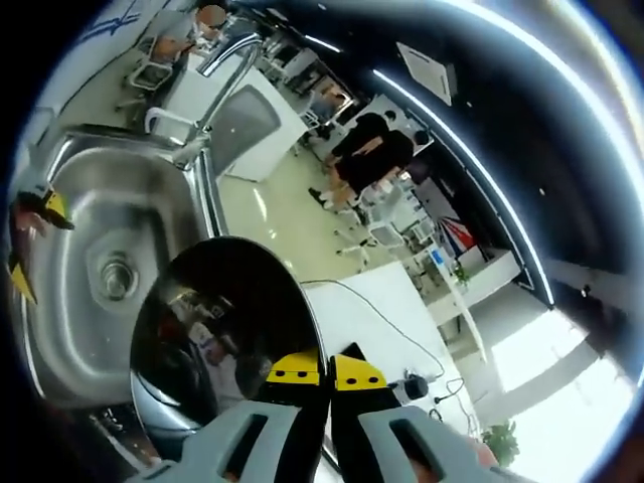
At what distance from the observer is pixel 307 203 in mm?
2594

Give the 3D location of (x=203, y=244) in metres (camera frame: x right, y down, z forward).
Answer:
(-0.107, -0.003, 0.157)

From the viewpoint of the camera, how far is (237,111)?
27.57 inches

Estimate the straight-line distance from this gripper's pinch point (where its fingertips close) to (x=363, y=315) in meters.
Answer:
0.55

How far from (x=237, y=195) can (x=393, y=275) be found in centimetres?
143.9

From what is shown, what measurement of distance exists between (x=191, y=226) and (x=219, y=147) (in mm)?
493

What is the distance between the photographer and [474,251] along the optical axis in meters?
4.46

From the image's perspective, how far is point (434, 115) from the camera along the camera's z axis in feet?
9.66

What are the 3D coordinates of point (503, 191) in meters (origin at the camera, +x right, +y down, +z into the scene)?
(2.996, -0.979, 2.708)

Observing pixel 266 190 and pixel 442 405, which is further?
pixel 266 190

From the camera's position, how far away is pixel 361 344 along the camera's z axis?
548mm

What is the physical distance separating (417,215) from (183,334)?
5.15 meters

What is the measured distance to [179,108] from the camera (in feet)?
2.78

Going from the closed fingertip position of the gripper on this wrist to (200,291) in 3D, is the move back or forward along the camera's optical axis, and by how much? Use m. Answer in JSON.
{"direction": "forward", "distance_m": 0.037}

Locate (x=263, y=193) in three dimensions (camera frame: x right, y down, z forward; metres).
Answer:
(-0.681, -0.543, 2.007)

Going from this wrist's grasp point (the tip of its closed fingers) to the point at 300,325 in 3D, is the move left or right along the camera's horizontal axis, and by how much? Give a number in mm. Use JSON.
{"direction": "left", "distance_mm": 31}

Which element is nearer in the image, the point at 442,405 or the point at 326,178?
the point at 442,405

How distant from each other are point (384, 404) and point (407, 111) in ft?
15.94

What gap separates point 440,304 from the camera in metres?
2.95

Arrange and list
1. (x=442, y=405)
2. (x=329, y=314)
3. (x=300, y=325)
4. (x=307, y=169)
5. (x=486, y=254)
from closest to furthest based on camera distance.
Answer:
(x=300, y=325)
(x=329, y=314)
(x=442, y=405)
(x=307, y=169)
(x=486, y=254)

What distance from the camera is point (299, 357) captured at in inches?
3.54

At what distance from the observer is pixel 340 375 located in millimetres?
78

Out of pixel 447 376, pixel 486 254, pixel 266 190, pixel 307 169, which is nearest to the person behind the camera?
pixel 447 376

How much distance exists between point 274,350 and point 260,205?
6.220ft

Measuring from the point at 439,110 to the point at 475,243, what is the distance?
3.29 metres

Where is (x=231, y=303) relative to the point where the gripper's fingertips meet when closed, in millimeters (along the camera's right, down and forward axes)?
(-94, -9, 32)
